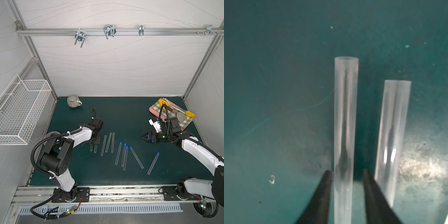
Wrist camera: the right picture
Question: What lateral and vertical jog brings the TCP onto the line toward the unstoppered tube @ column 345, row 116?
Answer: You'd go 0.002 m to the left and 0.045 m up.

Question: gripper pushed 0.023 m where it points... still short of the unstoppered tube @ column 345, row 116?
Answer: nope

